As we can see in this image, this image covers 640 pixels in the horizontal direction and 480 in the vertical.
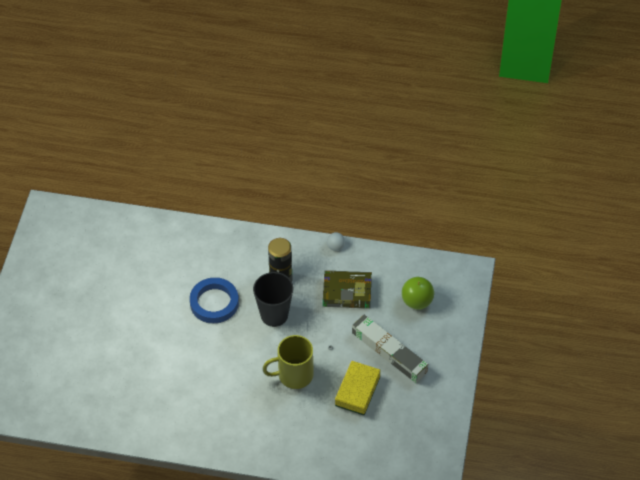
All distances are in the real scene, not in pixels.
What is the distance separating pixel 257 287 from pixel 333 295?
18.0 cm

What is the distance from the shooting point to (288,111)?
16.698ft

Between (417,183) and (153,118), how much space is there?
2.728 ft

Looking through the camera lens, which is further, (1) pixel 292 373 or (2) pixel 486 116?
(2) pixel 486 116

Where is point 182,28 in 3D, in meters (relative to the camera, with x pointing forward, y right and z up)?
(5.292, -0.435, 0.669)

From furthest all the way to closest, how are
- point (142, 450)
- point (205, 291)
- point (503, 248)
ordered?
point (503, 248) → point (205, 291) → point (142, 450)

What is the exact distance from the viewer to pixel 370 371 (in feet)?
12.028

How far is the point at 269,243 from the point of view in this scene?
12.290 ft

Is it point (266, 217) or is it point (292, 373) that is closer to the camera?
point (292, 373)

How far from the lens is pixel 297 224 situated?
484.0 centimetres

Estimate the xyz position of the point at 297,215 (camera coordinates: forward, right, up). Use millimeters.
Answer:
(4859, -65, 71)

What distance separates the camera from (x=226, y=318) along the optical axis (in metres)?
3.776

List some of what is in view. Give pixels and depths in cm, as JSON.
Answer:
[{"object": "box", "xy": [347, 289], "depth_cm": 379.4}, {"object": "ball", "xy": [335, 241], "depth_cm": 386.2}]

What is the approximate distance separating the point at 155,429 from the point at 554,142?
1889 millimetres

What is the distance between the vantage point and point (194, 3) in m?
5.355

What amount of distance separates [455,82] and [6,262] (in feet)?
5.898

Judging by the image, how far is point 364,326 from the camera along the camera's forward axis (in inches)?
146.78

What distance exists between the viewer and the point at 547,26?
494.9cm
